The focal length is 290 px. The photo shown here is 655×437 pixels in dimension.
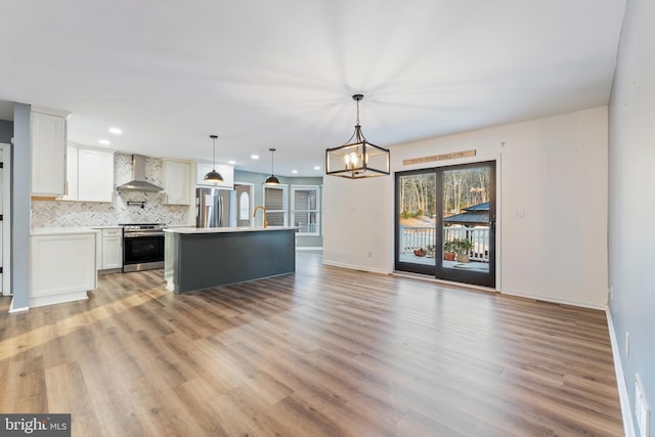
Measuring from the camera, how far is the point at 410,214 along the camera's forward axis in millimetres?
5598

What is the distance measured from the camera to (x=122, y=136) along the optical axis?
195 inches

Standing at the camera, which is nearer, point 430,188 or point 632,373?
point 632,373

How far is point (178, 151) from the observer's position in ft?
20.2

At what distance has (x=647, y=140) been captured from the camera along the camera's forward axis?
4.37ft

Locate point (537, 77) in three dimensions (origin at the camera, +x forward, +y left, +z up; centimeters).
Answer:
(285, -208, 140)

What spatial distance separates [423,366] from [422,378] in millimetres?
165

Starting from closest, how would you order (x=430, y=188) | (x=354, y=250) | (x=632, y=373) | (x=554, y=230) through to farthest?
(x=632, y=373) < (x=554, y=230) < (x=430, y=188) < (x=354, y=250)

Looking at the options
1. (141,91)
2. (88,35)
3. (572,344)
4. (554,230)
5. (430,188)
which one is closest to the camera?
(88,35)

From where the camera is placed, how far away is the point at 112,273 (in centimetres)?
570

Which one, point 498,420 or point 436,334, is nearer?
point 498,420

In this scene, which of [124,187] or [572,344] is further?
[124,187]

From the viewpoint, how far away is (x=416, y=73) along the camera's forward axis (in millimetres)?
2764

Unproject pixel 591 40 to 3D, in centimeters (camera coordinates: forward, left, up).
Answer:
(225, -206, 140)

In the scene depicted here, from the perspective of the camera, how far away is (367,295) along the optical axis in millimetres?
4219

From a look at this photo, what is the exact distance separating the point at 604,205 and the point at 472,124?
1920 millimetres

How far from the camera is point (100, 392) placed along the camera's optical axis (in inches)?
73.6

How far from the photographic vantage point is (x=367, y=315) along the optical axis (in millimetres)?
3348

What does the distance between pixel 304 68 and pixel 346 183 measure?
3834 mm

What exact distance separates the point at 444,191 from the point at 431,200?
291mm

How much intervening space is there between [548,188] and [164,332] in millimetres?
5004

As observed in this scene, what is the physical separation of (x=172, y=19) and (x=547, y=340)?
4102mm

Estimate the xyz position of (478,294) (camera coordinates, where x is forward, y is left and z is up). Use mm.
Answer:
(4297, -2255, -1131)
